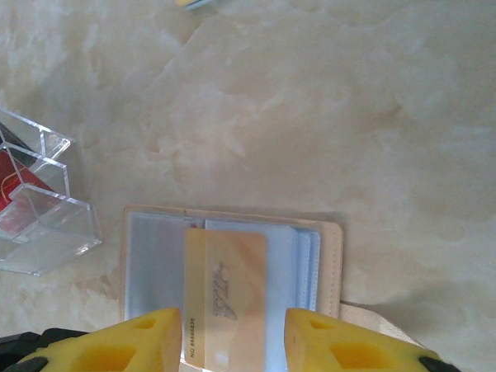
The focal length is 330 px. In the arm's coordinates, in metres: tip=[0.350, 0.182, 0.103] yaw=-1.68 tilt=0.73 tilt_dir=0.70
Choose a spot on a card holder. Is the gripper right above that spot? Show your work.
Card holder: at (306, 247)
Going straight down, the gripper lands at: (323, 274)
Offset right in the image ≈ -0.007 m
Offset up in the image ≈ 0.013 m
Image right, in the arm's axes = (cos(yaw), sin(yaw)) = (cos(-1.68), sin(-1.68)) = (-0.109, -0.994)
Image up, in the arm's axes = (-sin(yaw), cos(yaw)) = (0.994, -0.109)
Move = offset right × image right + offset up × image up = -0.007 × (-0.109, -0.994) + 0.013 × (0.994, -0.109) = (0.014, 0.006) m
Goal = tip + move = (0.350, 0.182) + (0.014, 0.006) = (0.364, 0.188) m
Length of the move = √(0.014² + 0.006²) = 0.015 m
Lined up (within 0.02 m)? 0.015 < 0.02, so yes
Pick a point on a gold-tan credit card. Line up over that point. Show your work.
Gold-tan credit card: at (224, 300)
Going straight down, the gripper lands at: (323, 274)
Offset right in the image ≈ -0.057 m
Offset up in the image ≈ -0.020 m
Image right, in the arm's axes = (cos(yaw), sin(yaw)) = (cos(-1.68), sin(-1.68)) = (-0.109, -0.994)
Image up, in the arm's axes = (-sin(yaw), cos(yaw)) = (0.994, -0.109)
Move = offset right × image right + offset up × image up = -0.057 × (-0.109, -0.994) + (-0.020) × (0.994, -0.109) = (-0.014, 0.059) m
Goal = tip + move = (0.350, 0.182) + (-0.014, 0.059) = (0.336, 0.241) m
Length of the move = √((-0.014)² + 0.059²) = 0.061 m
Lined up to begin with (within 0.02 m)? 0.061 ≥ 0.02, so no
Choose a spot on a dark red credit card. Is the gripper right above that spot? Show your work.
Dark red credit card: at (1, 185)
Going straight down, the gripper lands at: (323, 274)
Offset right in the image ≈ -0.245 m
Offset up in the image ≈ 0.054 m
Image right, in the arm's axes = (cos(yaw), sin(yaw)) = (cos(-1.68), sin(-1.68)) = (-0.109, -0.994)
Image up, in the arm's axes = (-sin(yaw), cos(yaw)) = (0.994, -0.109)
Move = offset right × image right + offset up × image up = -0.245 × (-0.109, -0.994) + 0.054 × (0.994, -0.109) = (0.080, 0.238) m
Goal = tip + move = (0.350, 0.182) + (0.080, 0.238) = (0.430, 0.420) m
Length of the move = √(0.080² + 0.238²) = 0.251 m
Lined up (within 0.02 m)? 0.251 ≥ 0.02, so no
